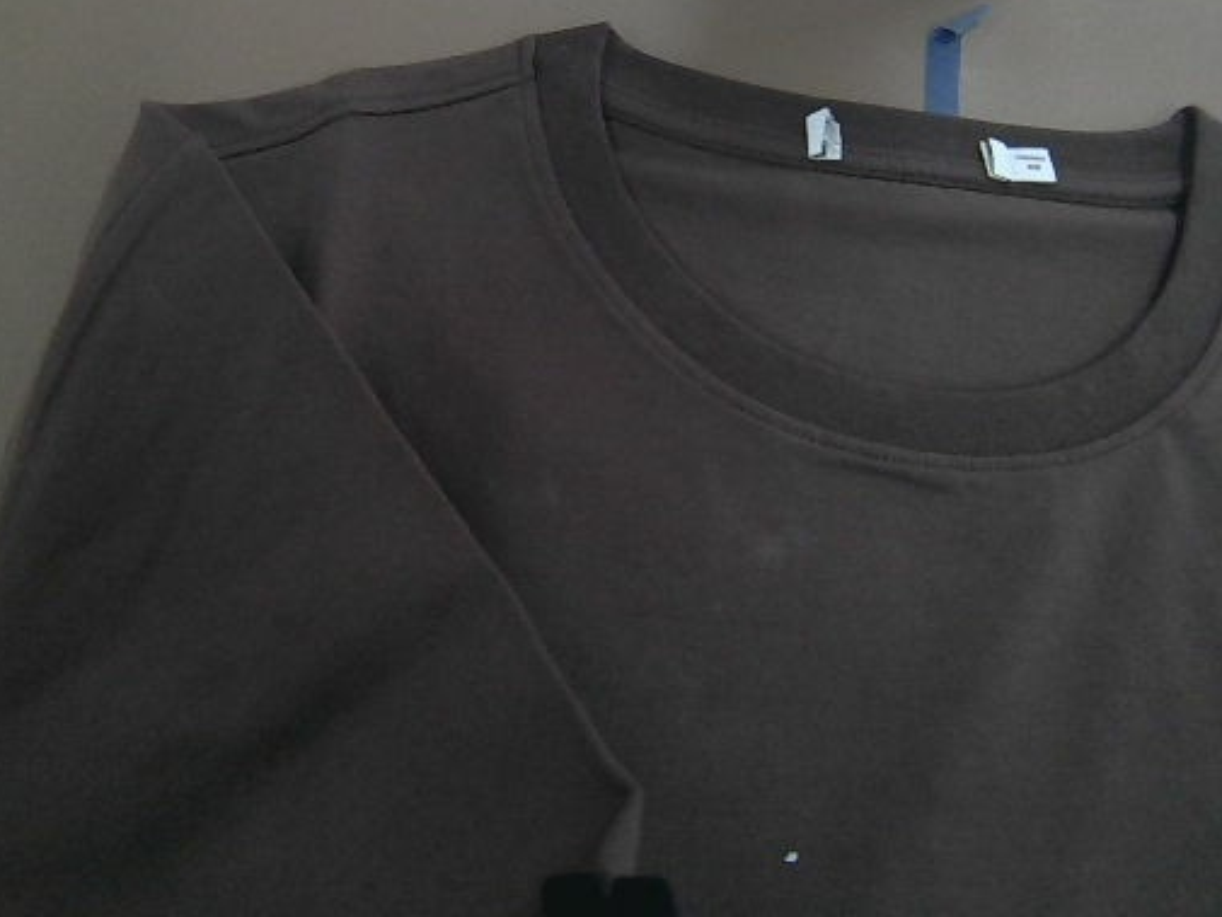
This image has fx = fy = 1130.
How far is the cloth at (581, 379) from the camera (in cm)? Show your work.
Actual size ≈ 20.7 cm
Edges: (581, 27), (581, 869)
Size in the image = 869 - 27 = 842 px
Depth = focal length * actual size / size in the image = 1130 * 20.7 / 842 = 27.8 cm
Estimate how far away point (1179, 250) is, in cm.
30.2
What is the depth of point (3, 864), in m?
0.211
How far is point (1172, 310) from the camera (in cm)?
29.4
